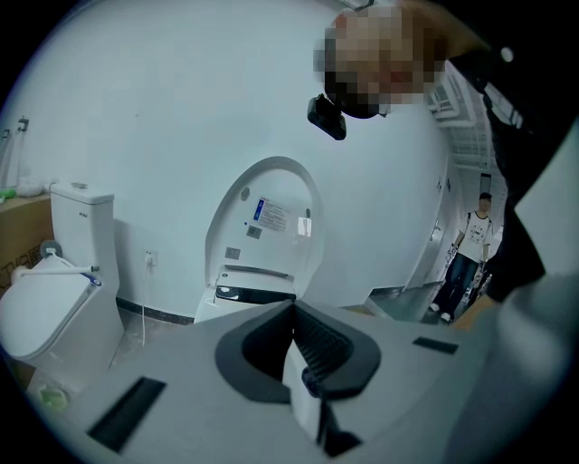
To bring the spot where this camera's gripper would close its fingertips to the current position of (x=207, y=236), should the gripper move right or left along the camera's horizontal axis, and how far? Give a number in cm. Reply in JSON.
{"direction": "left", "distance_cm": 26.5}

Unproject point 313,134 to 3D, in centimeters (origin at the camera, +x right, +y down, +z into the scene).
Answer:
(11.4, -44.2, 53.5)

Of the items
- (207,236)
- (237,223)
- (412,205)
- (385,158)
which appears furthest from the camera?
(412,205)

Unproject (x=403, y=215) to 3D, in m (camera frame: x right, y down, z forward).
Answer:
(0.954, -0.142, 0.933)

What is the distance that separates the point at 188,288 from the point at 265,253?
0.459 m

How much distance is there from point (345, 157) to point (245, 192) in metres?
0.524

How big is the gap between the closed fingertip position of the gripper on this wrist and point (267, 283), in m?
0.447

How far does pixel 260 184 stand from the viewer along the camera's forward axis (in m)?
0.489

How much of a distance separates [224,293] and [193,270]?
275mm

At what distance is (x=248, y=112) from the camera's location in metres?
0.430

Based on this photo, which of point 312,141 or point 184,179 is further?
point 312,141

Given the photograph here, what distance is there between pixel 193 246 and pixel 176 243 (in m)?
0.077

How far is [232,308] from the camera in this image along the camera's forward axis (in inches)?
15.80

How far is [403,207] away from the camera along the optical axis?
901 mm

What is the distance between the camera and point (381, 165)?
2.314 feet

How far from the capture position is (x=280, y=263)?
542 millimetres

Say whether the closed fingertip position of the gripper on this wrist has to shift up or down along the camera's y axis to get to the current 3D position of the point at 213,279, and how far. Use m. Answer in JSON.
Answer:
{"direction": "down", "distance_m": 0.116}

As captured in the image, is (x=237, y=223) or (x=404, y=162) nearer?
(x=237, y=223)

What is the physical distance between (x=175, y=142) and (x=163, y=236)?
38.9cm

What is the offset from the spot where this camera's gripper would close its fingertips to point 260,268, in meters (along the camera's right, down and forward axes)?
(-0.118, 0.089, 0.406)

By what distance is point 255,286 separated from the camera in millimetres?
471

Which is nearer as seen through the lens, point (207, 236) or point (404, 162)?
point (207, 236)

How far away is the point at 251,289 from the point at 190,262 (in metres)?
0.337

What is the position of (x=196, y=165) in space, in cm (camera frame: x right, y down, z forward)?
(-35.4, -25.9, 43.9)

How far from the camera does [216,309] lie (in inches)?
14.74

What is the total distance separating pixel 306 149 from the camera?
21.57 inches

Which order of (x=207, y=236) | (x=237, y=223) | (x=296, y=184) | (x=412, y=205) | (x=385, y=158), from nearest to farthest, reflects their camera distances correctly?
(x=207, y=236) → (x=237, y=223) → (x=296, y=184) → (x=385, y=158) → (x=412, y=205)
